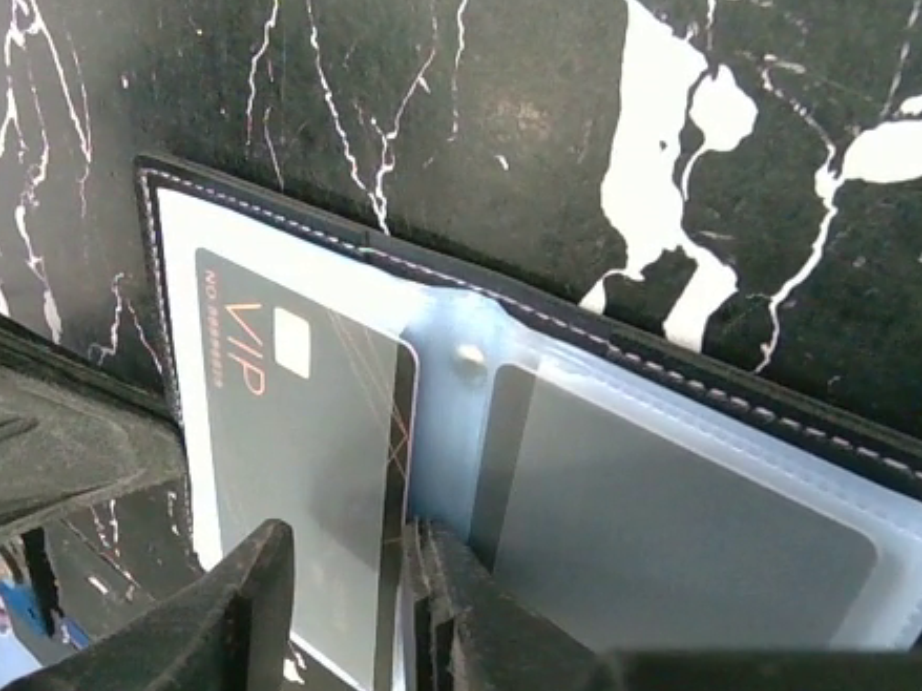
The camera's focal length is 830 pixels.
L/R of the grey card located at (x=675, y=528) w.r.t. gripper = right
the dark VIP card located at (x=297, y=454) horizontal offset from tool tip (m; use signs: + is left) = +0.01
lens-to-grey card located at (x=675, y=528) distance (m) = 0.11
